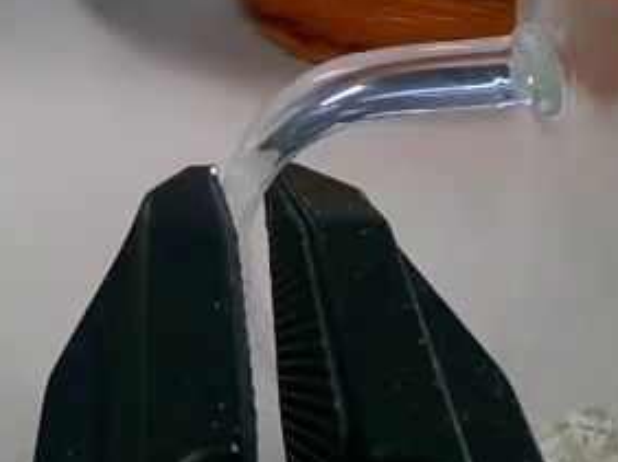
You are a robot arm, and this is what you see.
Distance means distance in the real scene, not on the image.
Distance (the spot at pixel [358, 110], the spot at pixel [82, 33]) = 29.3 cm
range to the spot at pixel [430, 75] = 10.3 cm
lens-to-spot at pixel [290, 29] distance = 37.5 cm
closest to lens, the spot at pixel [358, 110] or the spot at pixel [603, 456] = The spot at pixel [358, 110]
